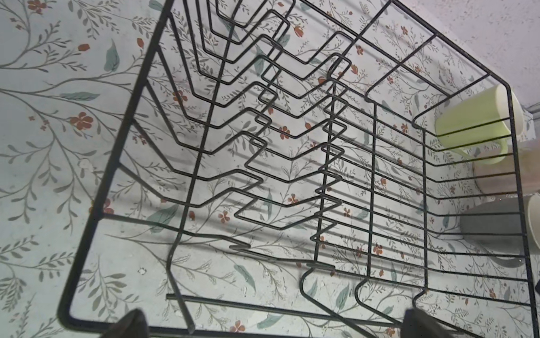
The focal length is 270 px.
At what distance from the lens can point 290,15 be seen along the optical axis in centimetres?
37.5

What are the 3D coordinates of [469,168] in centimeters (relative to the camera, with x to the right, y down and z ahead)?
(36.9, 0.0, 48.3)

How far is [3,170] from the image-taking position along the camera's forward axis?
0.22 metres

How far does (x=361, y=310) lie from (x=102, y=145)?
32.7 cm

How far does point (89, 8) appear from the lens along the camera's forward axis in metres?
0.27

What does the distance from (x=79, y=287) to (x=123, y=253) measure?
1.42 inches

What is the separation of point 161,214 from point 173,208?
0.039 ft

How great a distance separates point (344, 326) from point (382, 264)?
90mm

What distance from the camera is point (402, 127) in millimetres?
427

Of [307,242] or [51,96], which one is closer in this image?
[51,96]

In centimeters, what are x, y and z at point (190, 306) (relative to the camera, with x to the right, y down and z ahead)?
(-7.2, 11.7, 25.1)

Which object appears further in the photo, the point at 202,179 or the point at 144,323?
the point at 202,179

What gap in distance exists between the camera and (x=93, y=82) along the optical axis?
0.26 m

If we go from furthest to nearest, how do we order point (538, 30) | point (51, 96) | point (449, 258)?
point (538, 30), point (449, 258), point (51, 96)

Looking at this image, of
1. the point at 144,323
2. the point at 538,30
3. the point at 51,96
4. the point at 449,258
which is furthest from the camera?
the point at 538,30

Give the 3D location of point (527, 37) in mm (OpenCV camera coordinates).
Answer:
(547, -260, 550)

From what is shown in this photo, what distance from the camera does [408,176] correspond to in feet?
1.34

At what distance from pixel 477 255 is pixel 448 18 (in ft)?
1.44

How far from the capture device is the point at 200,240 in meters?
0.27

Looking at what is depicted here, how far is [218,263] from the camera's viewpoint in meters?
0.27

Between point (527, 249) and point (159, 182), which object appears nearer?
point (159, 182)

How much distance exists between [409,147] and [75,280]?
434 millimetres

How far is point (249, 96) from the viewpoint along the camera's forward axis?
12.65 inches
